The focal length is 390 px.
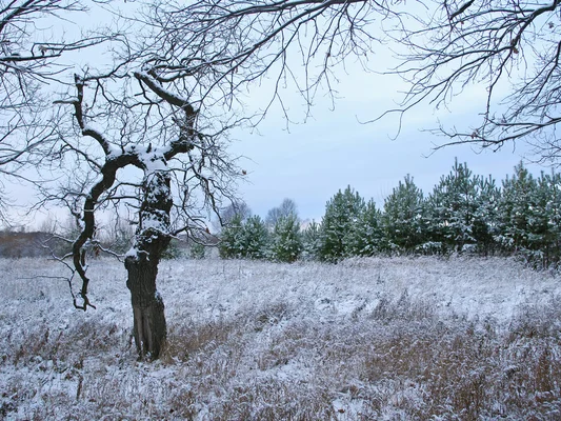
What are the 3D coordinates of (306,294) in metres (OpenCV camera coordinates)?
(0.73, 2.33, 10.77)

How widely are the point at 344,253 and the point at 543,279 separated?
462 inches

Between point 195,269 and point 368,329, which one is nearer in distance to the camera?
point 368,329

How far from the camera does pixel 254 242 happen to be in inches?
1069

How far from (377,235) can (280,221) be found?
6.92m

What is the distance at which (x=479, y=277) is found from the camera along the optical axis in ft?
40.5

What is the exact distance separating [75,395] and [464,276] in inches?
446

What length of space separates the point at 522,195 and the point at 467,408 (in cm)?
1717

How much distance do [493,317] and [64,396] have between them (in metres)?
7.50

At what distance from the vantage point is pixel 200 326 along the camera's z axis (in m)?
7.94

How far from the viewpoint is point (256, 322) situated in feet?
27.3

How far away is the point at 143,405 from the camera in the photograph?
4449 mm

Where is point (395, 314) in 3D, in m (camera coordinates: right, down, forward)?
(2.41, 2.18, 8.19)

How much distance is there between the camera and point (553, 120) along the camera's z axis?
14.3ft

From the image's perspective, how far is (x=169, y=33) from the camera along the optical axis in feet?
10.8

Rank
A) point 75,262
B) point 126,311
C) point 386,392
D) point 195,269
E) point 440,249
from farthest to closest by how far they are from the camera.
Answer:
point 440,249, point 195,269, point 126,311, point 75,262, point 386,392

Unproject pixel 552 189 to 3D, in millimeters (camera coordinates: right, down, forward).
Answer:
(12080, -910, 17386)

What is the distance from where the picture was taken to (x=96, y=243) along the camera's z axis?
6.28 meters

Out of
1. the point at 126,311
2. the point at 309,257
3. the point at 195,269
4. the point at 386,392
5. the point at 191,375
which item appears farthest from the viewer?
the point at 309,257

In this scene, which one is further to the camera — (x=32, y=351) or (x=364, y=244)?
(x=364, y=244)

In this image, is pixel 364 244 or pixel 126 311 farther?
pixel 364 244

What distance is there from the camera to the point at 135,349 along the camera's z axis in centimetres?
685

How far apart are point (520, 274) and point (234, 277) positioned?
32.0 feet
